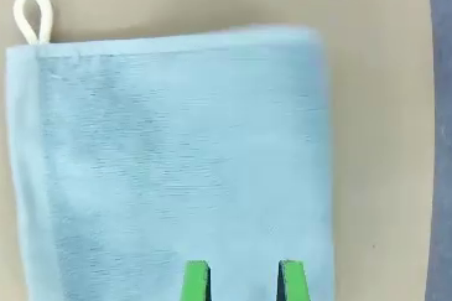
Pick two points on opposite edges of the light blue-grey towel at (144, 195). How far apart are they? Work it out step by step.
Actual size: about 17.2 cm
Endpoints: (17, 205), (331, 181)
Apparent size = sqrt((331 - 17)^2 + (205 - 181)^2) = 315 px
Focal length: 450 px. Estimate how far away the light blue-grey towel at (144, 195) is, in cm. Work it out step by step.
Distance = focal length * actual size / apparent size = 450 * 17.2 / 315 = 24.6 cm
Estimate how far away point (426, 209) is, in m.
0.266
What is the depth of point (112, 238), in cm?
23.2
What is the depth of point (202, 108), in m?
0.223
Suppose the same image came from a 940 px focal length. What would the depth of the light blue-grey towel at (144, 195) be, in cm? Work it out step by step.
Distance = focal length * actual size / apparent size = 940 * 17.2 / 315 = 51.3 cm
